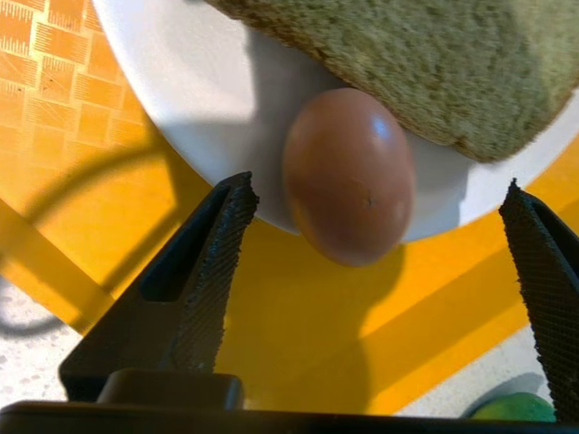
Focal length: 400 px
> Does the width of the brown egg at 348,160 exceed 0.07 meters?
A: Yes
B: No
B
> Let me know the depth of the brown egg at 348,160.
A: 0.60 meters
B: 0.34 meters
C: 0.19 meters
D: 0.11 meters
D
